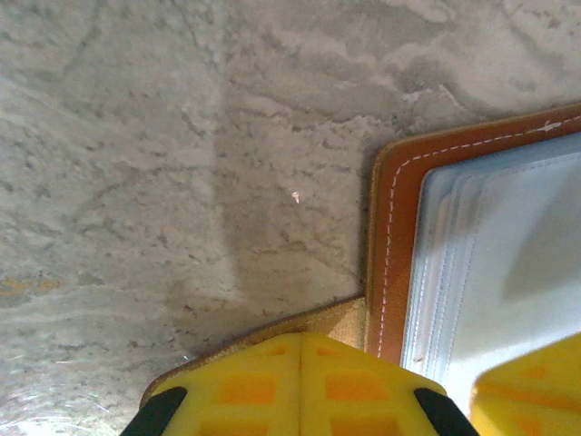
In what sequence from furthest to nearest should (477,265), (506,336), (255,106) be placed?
(506,336) > (477,265) > (255,106)

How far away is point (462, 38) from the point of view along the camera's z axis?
0.222ft

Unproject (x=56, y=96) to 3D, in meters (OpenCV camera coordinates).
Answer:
(-0.034, -0.017, 0.050)

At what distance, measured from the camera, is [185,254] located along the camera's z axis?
0.070 m

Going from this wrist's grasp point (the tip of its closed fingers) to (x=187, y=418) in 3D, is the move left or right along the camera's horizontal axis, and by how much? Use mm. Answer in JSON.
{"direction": "left", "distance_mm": 18}

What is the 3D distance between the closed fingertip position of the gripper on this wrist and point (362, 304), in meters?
0.021

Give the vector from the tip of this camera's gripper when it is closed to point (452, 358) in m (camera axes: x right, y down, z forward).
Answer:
(0.046, 0.007, 0.013)

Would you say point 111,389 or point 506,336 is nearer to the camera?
point 111,389

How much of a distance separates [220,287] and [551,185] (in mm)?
80

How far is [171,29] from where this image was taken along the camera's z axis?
5.1cm

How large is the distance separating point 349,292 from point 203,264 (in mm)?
39

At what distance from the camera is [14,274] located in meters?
0.060

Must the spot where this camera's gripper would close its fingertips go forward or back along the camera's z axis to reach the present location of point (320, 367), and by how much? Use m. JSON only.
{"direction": "back", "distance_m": 0.023}

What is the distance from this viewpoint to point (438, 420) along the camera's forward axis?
5.4cm

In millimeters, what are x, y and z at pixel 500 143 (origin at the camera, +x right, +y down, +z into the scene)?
(45, -17, 78)

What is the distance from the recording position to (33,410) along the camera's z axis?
0.075 m

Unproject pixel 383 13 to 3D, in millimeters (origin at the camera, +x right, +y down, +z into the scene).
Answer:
(15, -35, 60)

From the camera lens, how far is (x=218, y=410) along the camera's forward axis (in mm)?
57

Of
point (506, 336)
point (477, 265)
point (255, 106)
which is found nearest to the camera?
point (255, 106)

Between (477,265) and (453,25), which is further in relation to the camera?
(477,265)

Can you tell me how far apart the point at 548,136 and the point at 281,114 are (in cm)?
6.5

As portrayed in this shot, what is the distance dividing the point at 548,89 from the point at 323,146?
0.188 ft

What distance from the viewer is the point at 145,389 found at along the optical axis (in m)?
0.084

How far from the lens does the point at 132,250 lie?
0.065 meters

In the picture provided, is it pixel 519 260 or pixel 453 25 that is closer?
pixel 453 25

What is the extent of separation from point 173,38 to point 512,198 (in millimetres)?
76
